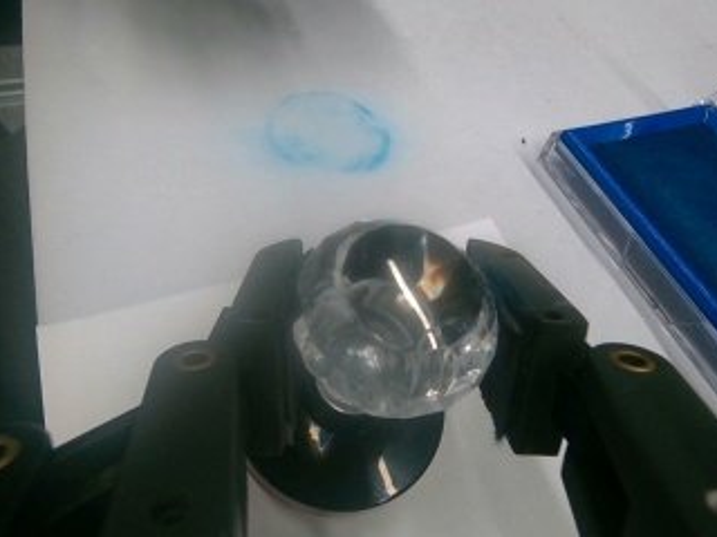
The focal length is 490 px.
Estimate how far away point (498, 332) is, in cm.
8.6
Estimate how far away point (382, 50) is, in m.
0.227
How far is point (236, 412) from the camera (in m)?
0.062
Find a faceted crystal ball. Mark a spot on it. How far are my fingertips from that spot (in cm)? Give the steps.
Where the fingertips would meet: pixel (382, 296), depth: about 11.2 cm
Faceted crystal ball: pixel (395, 323), depth: about 8.0 cm
Forward = object depth - fingertip depth = 8.0 - 11.2 = -3.2 cm
Right of the fingertips: about 0.0 cm
Down from the fingertips: about 0.3 cm
Distance = sqrt(forward^2 + right^2 + down^2) = sqrt((-3.2)^2 + 0.0^2 + 0.3^2) = 3.2 cm
